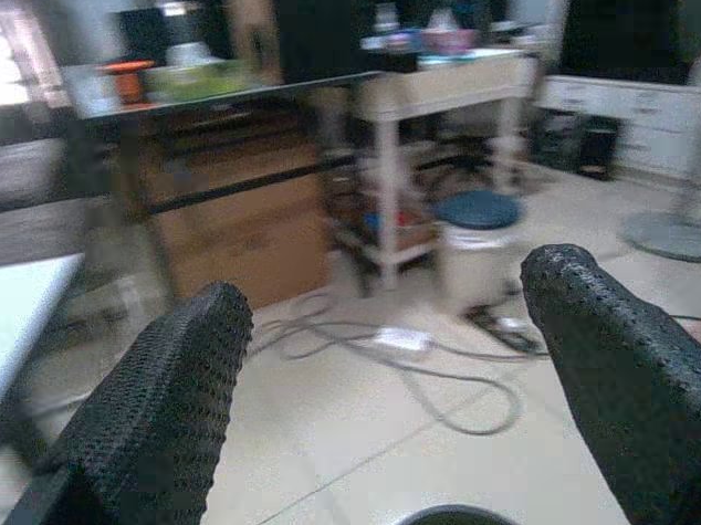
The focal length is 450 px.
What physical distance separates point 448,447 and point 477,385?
0.649 ft

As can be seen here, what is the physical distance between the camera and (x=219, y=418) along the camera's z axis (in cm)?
8.0

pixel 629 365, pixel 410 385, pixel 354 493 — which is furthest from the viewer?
pixel 410 385

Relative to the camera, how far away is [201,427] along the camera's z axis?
0.071 m

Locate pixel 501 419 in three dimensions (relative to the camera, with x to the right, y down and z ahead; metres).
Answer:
(0.349, 0.364, 1.039)

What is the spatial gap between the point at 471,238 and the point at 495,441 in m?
0.537

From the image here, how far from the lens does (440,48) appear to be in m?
1.309

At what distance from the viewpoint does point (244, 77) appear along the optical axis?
1.136 meters

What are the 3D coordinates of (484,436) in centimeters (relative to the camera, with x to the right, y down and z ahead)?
(30.1, 38.9, 100.6)

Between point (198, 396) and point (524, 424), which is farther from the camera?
point (524, 424)

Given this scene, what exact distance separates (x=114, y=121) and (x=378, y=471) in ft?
2.986

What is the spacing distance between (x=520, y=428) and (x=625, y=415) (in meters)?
1.070

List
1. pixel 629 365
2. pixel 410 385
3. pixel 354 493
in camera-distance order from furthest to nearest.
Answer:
1. pixel 410 385
2. pixel 354 493
3. pixel 629 365

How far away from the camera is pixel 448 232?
1.300m

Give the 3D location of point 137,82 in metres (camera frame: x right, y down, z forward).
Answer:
(-0.437, -0.370, 0.923)

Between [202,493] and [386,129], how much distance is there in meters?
1.260

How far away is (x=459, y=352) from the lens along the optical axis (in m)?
1.230

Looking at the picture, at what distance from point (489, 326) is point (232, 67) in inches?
37.56

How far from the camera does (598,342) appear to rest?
0.242 ft

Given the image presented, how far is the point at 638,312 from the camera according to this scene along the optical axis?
68 mm

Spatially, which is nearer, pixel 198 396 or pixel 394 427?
pixel 198 396

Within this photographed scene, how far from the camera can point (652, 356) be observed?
62mm
